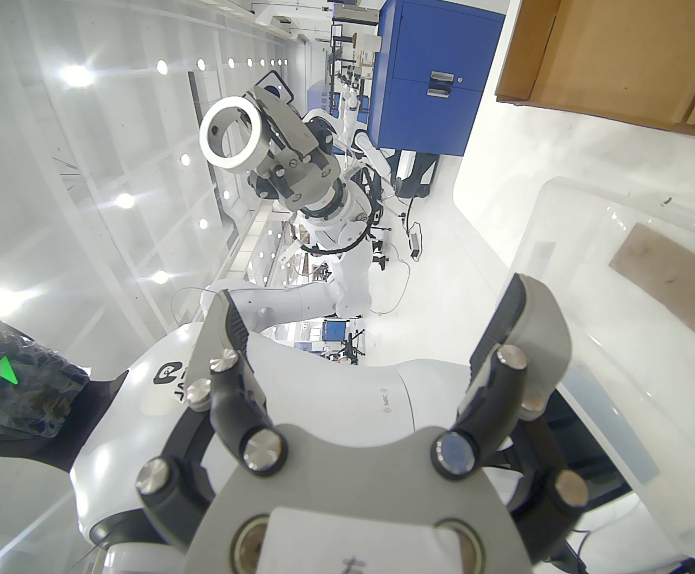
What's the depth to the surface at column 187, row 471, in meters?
0.065 m.

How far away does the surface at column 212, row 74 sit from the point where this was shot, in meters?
Its depth is about 4.202 m.

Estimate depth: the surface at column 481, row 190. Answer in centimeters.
I'd estimate 54.5 cm.

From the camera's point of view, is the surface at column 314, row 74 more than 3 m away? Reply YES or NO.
YES.

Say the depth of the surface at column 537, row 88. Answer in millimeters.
Looks like 411 mm.

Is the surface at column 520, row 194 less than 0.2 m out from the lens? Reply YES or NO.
NO.

